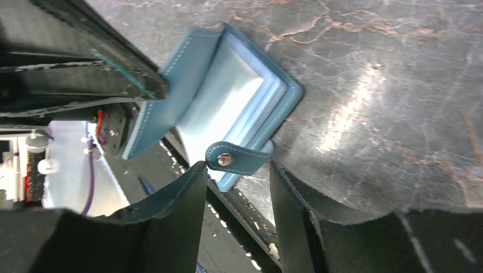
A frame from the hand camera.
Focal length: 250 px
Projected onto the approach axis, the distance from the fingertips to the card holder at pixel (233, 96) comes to 5.2 cm.
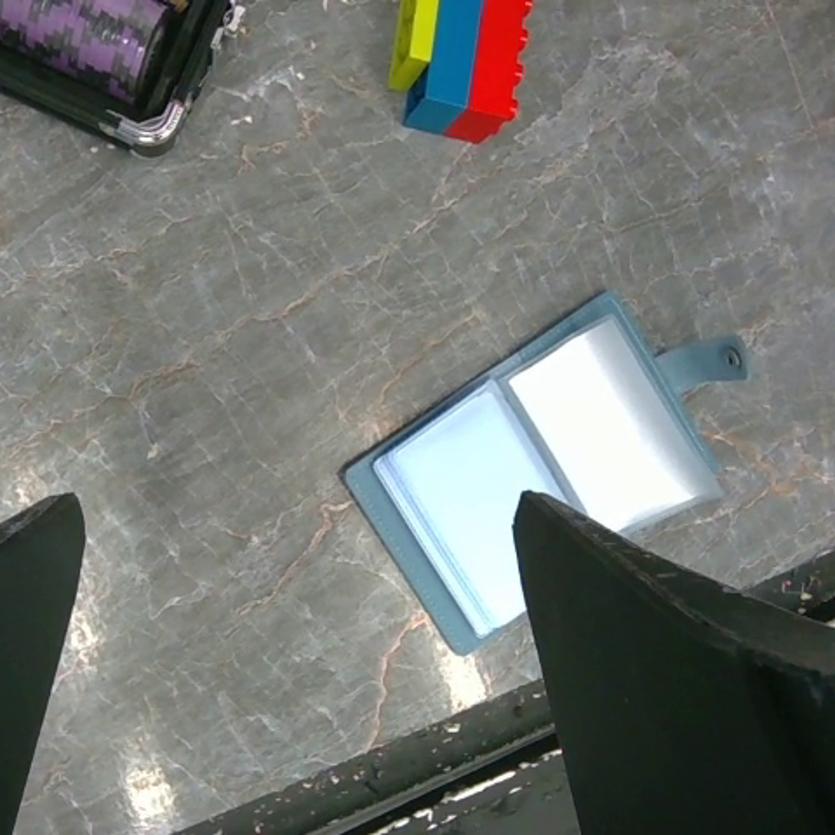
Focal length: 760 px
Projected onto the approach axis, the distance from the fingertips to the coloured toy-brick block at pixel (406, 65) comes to 24.0 cm.
